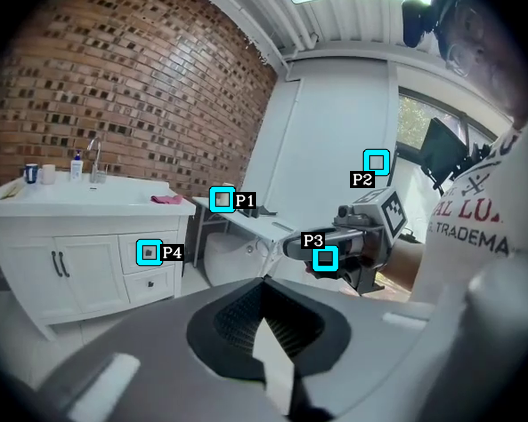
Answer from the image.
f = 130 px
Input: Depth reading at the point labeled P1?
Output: Around 1.047 m.
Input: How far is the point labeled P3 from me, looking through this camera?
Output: Around 0.154 m.
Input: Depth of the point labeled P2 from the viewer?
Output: Around 1.088 m.
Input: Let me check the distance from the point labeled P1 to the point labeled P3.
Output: Around 0.997 m.
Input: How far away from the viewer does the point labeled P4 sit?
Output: Around 0.539 m.
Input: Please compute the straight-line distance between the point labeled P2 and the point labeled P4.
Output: Around 1.948 m.
